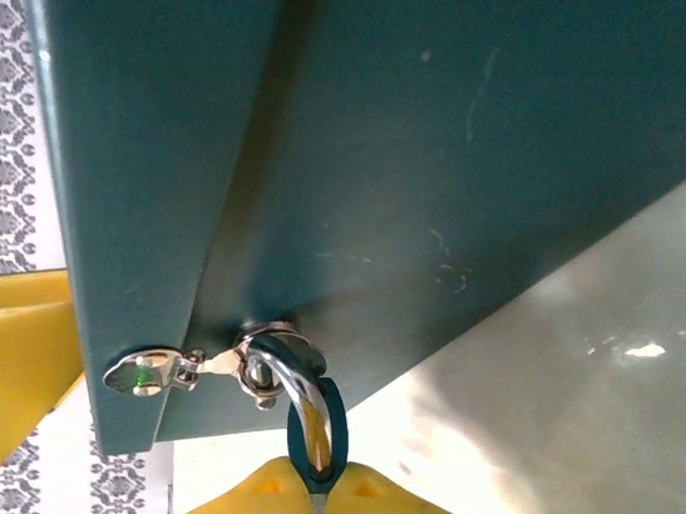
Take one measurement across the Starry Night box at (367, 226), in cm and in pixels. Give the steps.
Actual size ≈ 7.6 cm
Endpoints: (63, 226), (617, 226)
Size in the image = 617 − 63 = 554 px
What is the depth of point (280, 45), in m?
0.040
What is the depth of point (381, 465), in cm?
14.2
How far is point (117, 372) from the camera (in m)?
0.086
